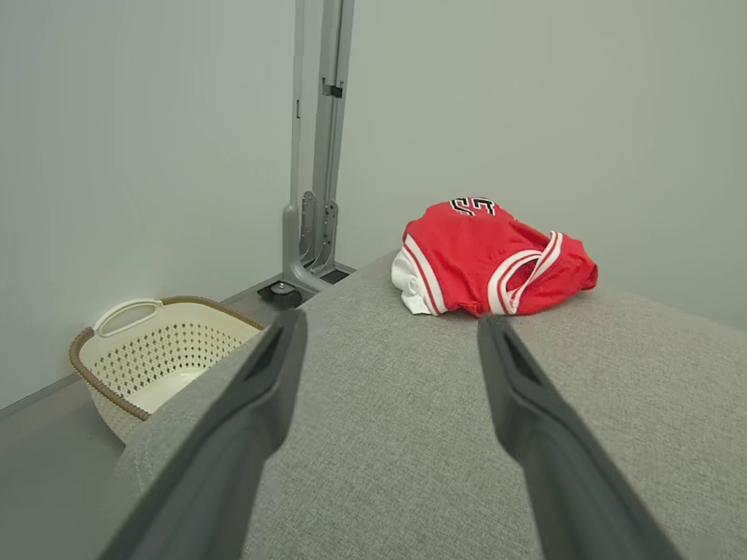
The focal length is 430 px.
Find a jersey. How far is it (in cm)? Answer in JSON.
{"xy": [479, 263], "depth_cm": 40.7}
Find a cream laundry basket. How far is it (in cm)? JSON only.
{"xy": [138, 360], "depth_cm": 64.1}
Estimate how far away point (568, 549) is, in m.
0.065
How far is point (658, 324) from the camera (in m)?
0.419
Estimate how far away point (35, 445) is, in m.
0.519
